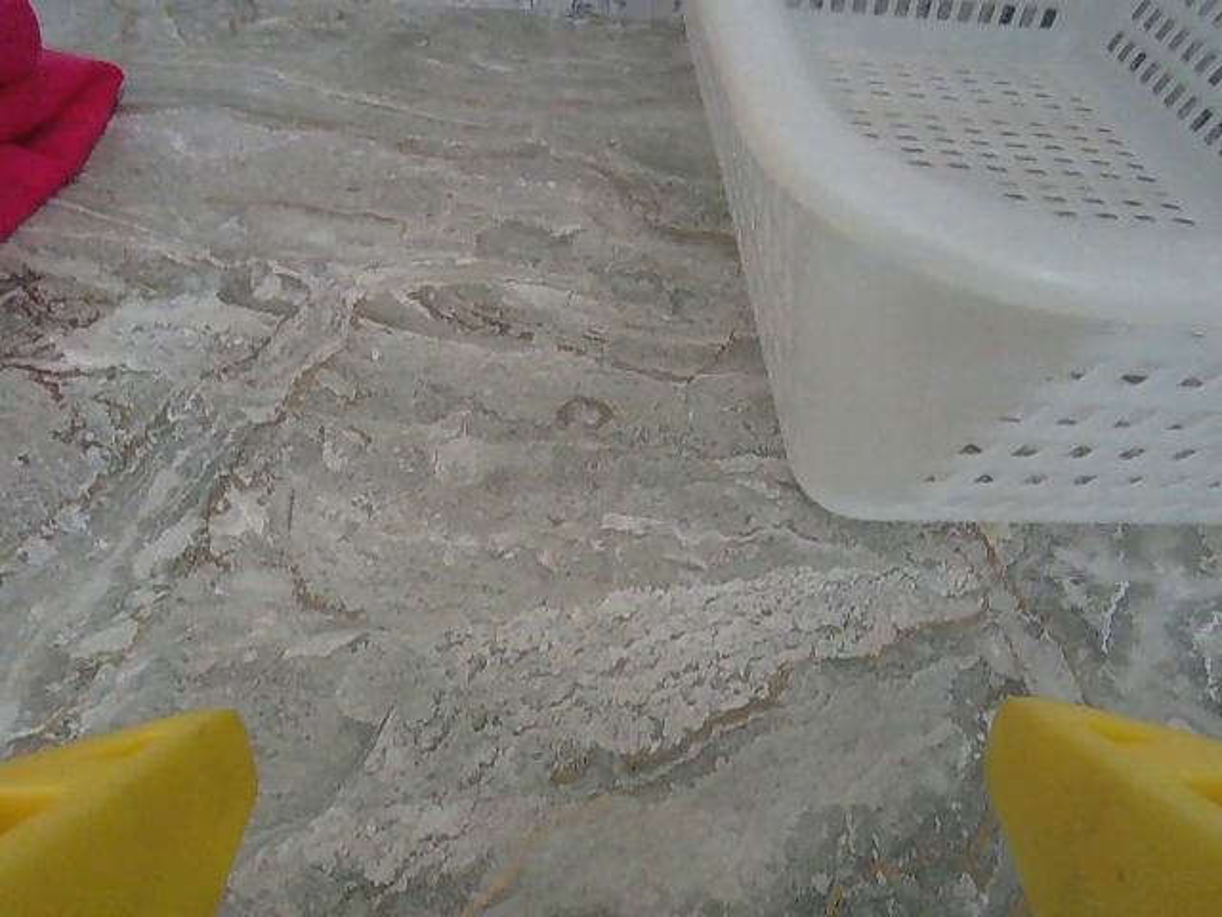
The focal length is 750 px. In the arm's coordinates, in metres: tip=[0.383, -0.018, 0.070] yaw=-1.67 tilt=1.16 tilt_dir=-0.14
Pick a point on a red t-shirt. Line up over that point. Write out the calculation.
Red t-shirt: pixel (48, 106)
Where the gripper would land: (598, 851)
Error right in the image ≈ -0.187 m
Error up in the image ≈ 0.222 m
Image right, in the arm's axes = (cos(yaw), sin(yaw)) = (cos(-1.67), sin(-1.67)) = (-0.099, -0.995)
Image up, in the arm's axes = (-sin(yaw), cos(yaw)) = (0.995, -0.099)
Move = error right · image right + error up · image up = -0.187 · (-0.099, -0.995) + 0.222 · (0.995, -0.099) = (0.239, 0.164) m
Goal = tip + move = (0.383, -0.018) + (0.239, 0.164) = (0.622, 0.146) m
Distance to move = √(0.239² + 0.164²) = 0.290 m
Lined up before moving (within 0.02 m)? 0.290 ≥ 0.02, so no
